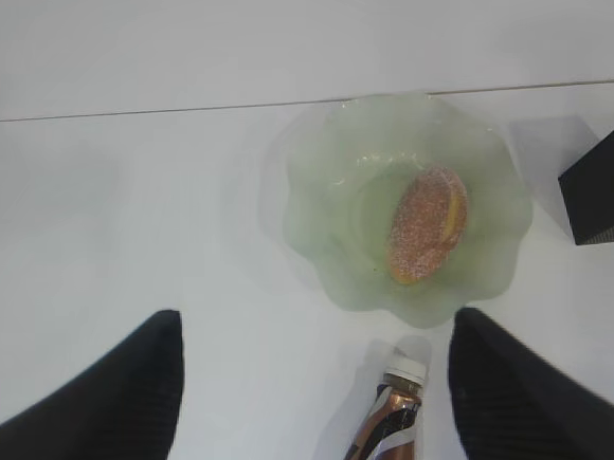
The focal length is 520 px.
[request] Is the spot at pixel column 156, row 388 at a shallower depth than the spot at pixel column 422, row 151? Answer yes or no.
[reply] yes
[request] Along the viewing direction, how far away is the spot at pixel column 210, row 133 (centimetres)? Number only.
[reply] 54.0
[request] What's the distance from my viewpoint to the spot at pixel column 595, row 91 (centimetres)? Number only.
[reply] 55.1
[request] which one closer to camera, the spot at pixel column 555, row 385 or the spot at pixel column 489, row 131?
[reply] spot at pixel column 555, row 385
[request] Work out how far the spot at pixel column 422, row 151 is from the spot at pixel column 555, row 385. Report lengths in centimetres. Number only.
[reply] 44.7
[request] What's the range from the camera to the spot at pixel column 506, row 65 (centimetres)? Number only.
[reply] 56.1
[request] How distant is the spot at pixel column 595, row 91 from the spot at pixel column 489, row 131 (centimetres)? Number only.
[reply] 16.4
